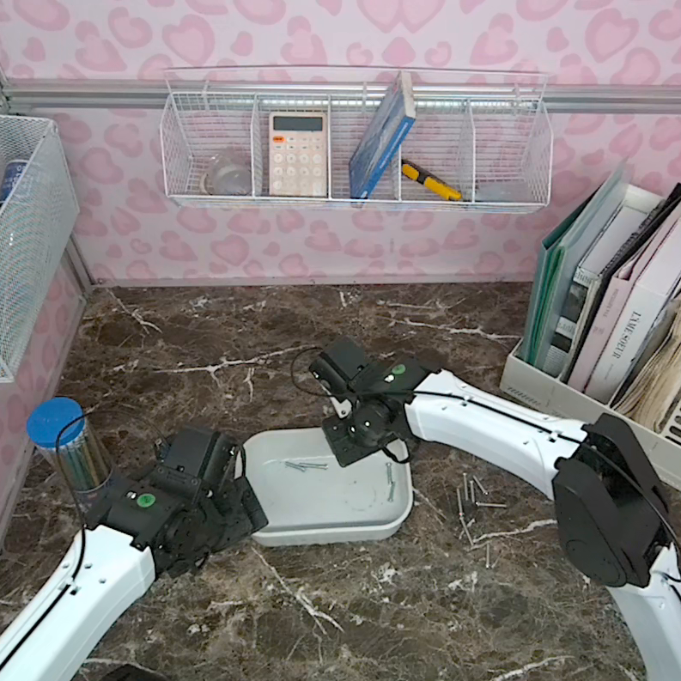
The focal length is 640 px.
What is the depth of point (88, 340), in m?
1.16
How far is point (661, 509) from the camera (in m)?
0.57
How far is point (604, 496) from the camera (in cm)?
53.6
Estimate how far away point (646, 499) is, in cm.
57.2
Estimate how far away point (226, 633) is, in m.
0.83
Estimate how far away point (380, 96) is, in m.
0.95
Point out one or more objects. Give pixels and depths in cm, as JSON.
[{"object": "white calculator", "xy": [296, 140], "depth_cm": 97.0}, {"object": "clear tape roll", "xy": [228, 177], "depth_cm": 96.6}, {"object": "yellow utility knife", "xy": [435, 183], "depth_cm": 99.4}, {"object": "blue book", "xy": [388, 129], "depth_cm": 89.5}, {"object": "black binder", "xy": [578, 315], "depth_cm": 88.9}, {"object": "green folder", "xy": [561, 248], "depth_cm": 82.9}]
